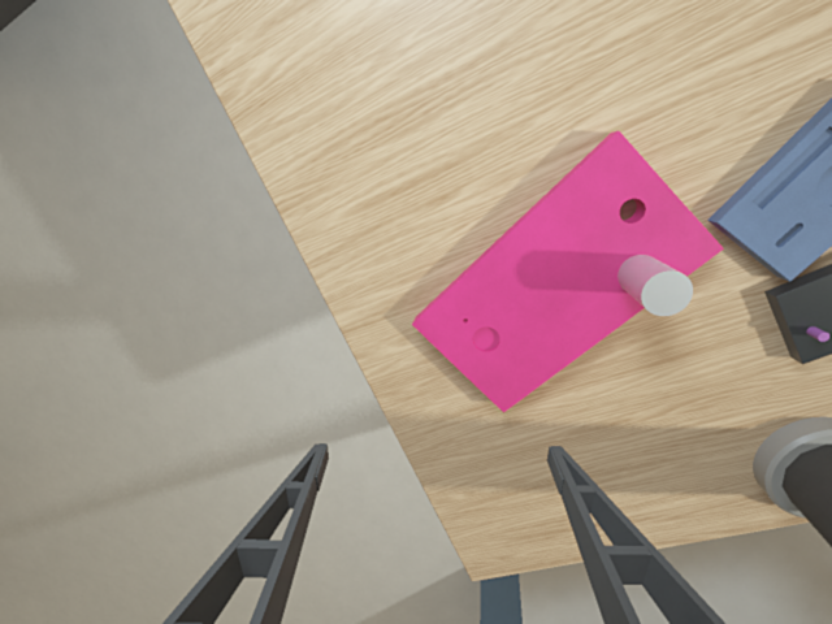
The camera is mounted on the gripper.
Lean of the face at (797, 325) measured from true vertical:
89°
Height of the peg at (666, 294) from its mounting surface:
5.1 centimeters
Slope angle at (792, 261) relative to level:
0°
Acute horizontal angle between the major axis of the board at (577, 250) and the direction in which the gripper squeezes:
46°
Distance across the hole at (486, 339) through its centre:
2.2 centimeters
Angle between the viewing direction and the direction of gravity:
21°
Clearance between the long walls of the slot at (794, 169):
1.0 centimeters
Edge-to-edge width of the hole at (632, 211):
1.7 centimeters
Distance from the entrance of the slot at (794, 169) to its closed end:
0.3 centimeters
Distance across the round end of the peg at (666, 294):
2.9 centimeters
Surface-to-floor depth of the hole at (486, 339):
0.4 centimeters
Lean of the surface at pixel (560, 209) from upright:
90°
